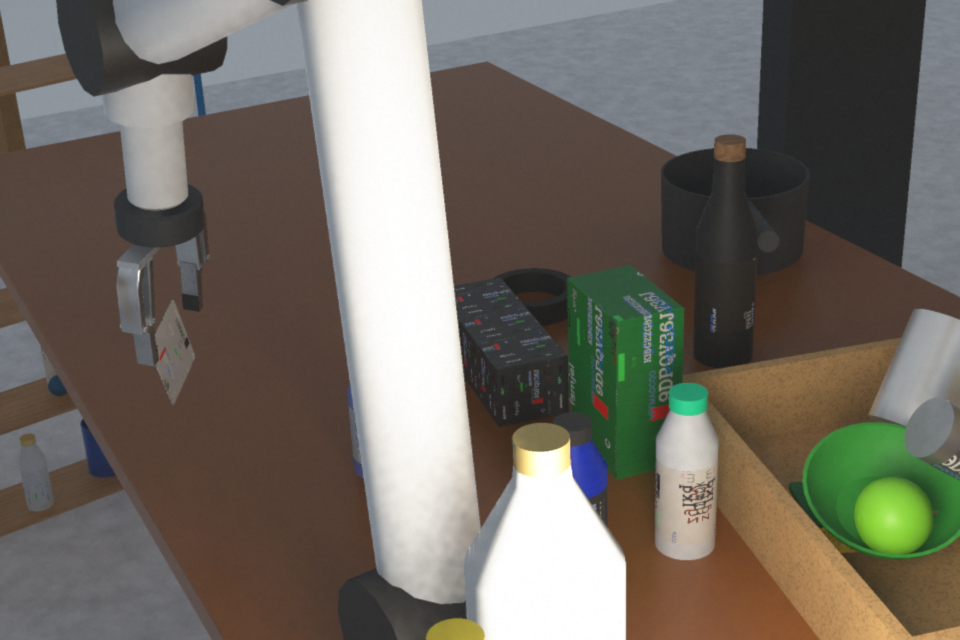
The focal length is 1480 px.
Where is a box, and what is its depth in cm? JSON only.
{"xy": [623, 363], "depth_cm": 125.8}
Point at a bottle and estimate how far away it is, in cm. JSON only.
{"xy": [726, 263], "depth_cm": 143.4}
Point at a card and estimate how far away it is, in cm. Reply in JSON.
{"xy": [173, 352], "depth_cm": 127.9}
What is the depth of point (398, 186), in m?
0.833
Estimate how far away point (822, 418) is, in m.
1.368
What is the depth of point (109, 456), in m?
1.411
